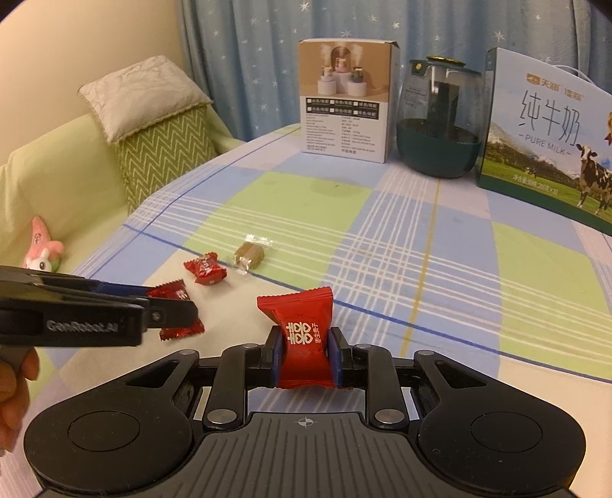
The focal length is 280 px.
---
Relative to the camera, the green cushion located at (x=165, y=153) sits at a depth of 0.897 meters.
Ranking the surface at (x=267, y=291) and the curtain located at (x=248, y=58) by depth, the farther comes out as the curtain located at (x=248, y=58).
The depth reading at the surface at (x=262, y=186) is 0.350 meters.
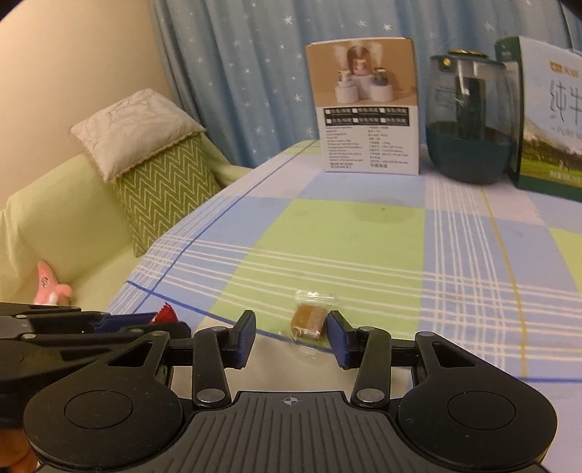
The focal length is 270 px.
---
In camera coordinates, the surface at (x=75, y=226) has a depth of 0.809 meters.
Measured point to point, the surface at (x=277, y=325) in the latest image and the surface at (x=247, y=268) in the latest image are 0.070 meters apart.
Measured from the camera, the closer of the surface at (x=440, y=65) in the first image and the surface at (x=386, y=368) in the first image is the surface at (x=386, y=368) in the first image.
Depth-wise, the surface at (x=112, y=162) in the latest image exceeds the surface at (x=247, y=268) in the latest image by 0.512 meters.
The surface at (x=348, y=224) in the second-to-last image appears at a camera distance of 0.278 meters.
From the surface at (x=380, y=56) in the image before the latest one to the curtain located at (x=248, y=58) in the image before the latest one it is 0.835 meters.
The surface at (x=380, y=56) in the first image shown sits 0.294 meters from the camera.
